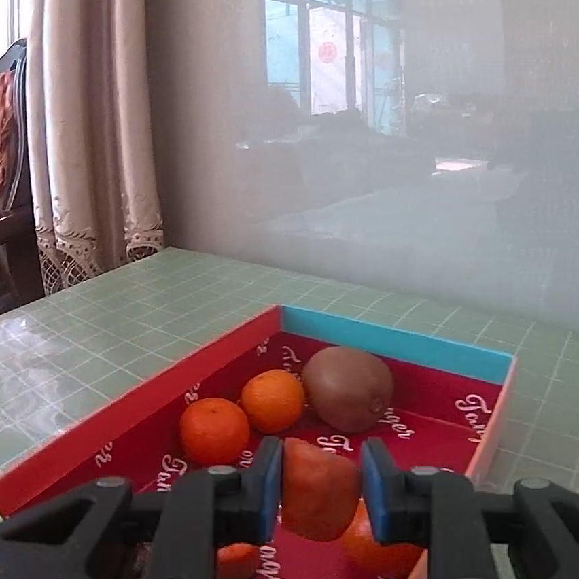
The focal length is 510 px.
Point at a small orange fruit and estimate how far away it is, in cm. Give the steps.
Location: (272, 399)
Edge pixels: (259, 373), (290, 426)
Apparent size = √((290 − 259)² + (426 − 373)²) = 61 px
Actual size ≈ 3.7 cm
Distance = focal length × actual size / apparent size = 510 × 3.7 / 61 = 30.9 cm
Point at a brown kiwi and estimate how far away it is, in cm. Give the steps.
Location: (347, 384)
Edge pixels: (309, 361), (384, 412)
Apparent size = √((384 − 309)² + (412 − 361)²) = 91 px
Actual size ≈ 5.6 cm
Distance = focal length × actual size / apparent size = 510 × 5.6 / 91 = 31.4 cm
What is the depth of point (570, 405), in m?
0.330
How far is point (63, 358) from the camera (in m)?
0.405
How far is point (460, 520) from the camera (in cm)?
7.6
